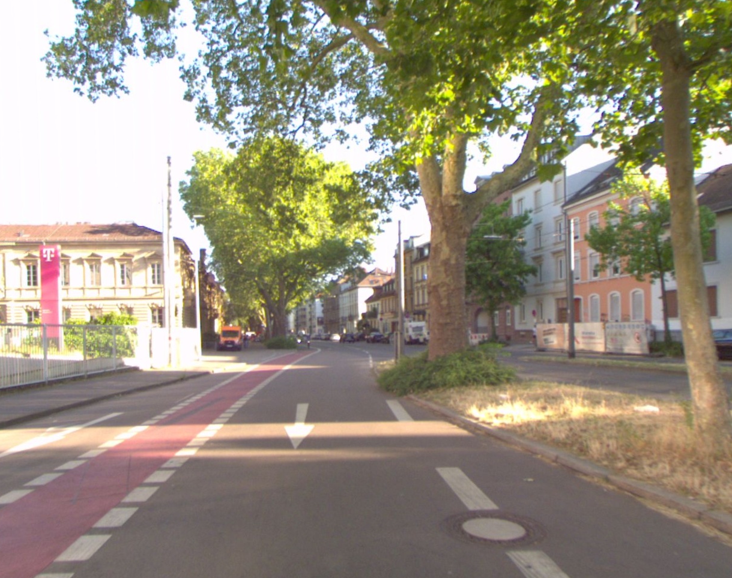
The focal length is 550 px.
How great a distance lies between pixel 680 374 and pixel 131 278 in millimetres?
50056

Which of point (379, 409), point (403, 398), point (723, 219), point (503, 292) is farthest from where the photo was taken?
point (503, 292)

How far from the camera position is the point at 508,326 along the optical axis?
58374 millimetres

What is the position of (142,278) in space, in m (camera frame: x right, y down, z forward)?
(-20.65, -0.93, 48.00)

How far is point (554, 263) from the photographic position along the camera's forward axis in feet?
165

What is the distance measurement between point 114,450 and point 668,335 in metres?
30.9

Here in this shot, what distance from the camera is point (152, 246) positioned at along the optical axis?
48.4 meters

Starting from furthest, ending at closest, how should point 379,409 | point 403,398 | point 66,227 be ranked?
point 66,227, point 403,398, point 379,409

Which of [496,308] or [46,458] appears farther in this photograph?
[496,308]

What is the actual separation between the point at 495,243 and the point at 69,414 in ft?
138

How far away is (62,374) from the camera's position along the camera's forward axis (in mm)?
17483

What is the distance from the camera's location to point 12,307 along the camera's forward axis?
148 ft

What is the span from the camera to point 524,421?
8551 mm

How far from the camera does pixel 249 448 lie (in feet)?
25.7

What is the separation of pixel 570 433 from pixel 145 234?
49.0m

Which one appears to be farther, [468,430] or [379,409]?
[379,409]

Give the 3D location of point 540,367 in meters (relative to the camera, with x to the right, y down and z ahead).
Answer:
(7.40, 3.50, 24.71)

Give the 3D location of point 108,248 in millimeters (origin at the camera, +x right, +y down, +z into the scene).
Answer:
(-23588, -3671, 47527)

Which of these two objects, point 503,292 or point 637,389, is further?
point 503,292

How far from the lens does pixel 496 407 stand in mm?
9999

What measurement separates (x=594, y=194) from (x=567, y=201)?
4179 millimetres

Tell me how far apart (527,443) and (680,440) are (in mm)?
1668

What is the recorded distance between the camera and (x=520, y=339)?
182ft
